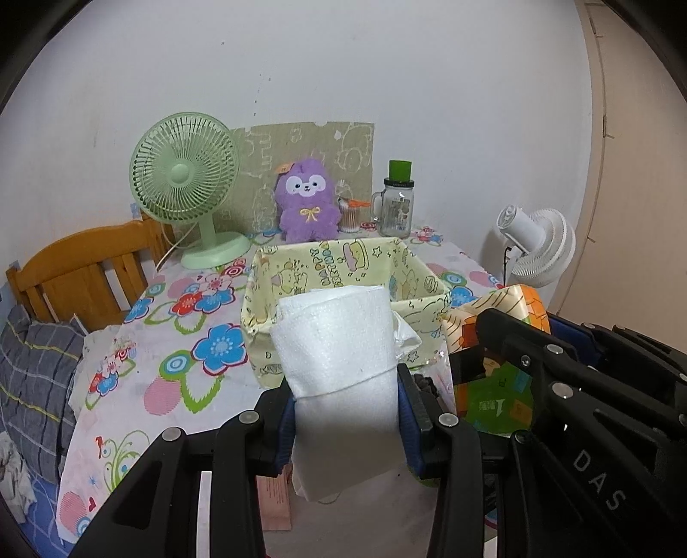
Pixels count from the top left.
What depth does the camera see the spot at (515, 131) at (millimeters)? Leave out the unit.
632
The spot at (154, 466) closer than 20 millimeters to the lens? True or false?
False
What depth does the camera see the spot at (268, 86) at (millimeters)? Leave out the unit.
461
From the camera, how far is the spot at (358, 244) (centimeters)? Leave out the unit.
34.8
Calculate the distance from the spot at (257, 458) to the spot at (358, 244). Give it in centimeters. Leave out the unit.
31.2
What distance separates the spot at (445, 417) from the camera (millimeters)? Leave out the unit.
76
